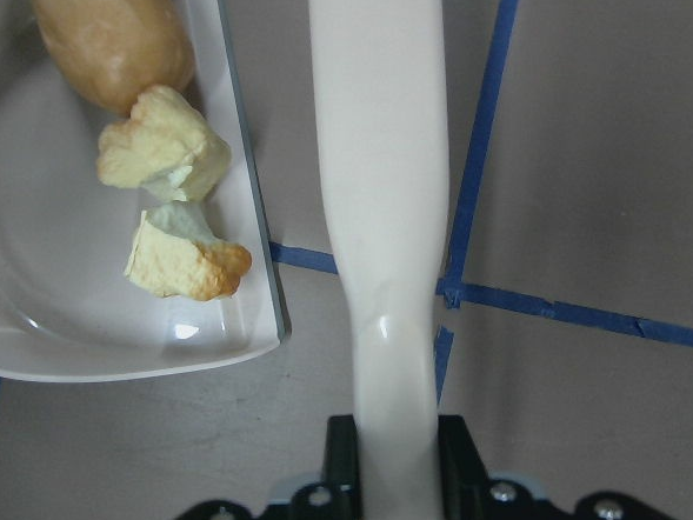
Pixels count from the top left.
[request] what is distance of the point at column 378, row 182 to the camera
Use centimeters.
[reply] 16.0
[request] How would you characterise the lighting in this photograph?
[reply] Rather dim and muted
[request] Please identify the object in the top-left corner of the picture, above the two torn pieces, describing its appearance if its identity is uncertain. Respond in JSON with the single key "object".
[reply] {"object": "smooth, rounded, light brown item resembling a potato or bread roll"}
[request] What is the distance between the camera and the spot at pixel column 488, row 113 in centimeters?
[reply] 27.5
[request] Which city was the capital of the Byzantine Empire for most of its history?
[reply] The capital of the Byzantine Empire for most of its history was Constantinople.
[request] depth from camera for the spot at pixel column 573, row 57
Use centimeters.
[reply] 27.4
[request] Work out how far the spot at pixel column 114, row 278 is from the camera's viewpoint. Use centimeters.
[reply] 28.0
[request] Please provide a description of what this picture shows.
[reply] A black gripper holds a long, smooth white object above a grey surface marked with blue tape, beside a white tray containing a rounded brown item and two pale, bread-like pieces.
